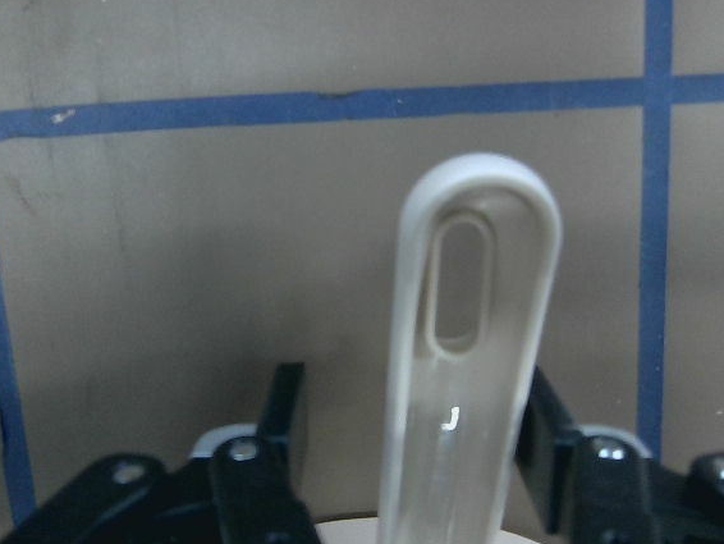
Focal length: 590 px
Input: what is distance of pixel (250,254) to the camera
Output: around 20.7 centimetres
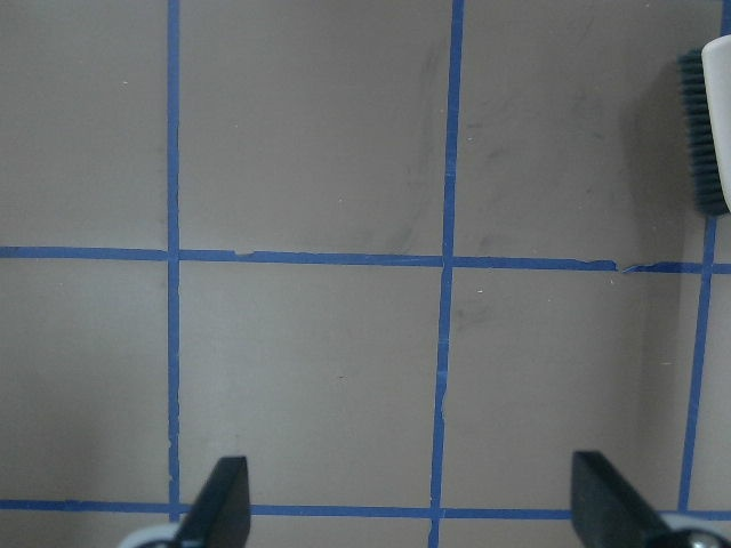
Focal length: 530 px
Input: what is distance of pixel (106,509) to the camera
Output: around 49.6 centimetres
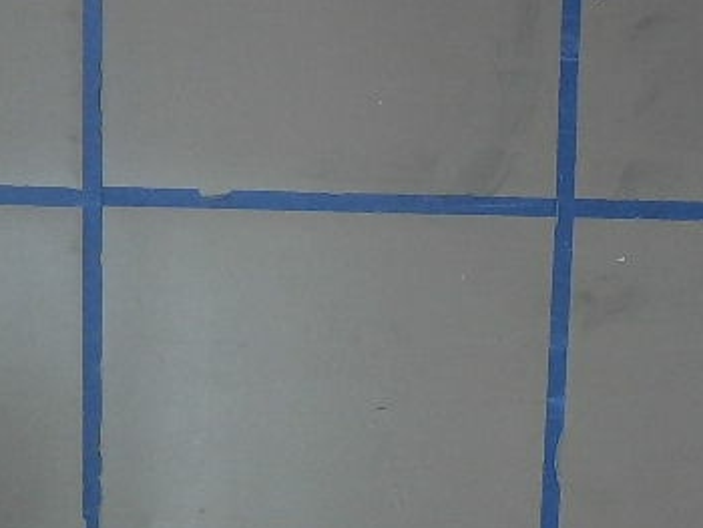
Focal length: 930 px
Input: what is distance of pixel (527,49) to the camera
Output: around 46.9 centimetres
